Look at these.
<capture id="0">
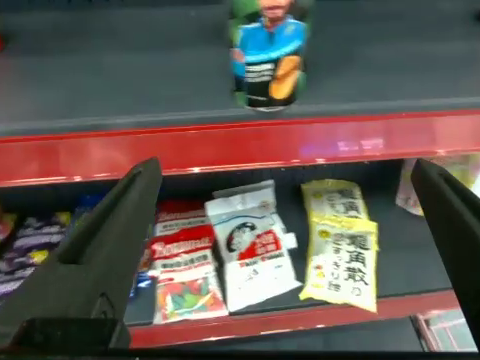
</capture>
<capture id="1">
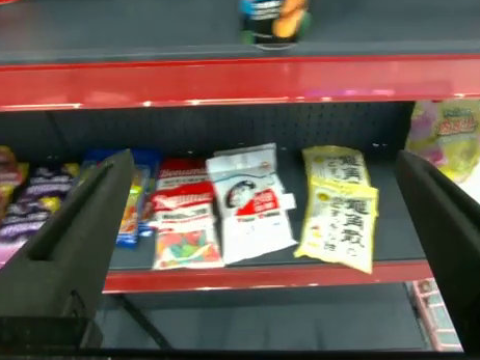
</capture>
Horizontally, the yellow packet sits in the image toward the right.
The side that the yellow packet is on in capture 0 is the right.
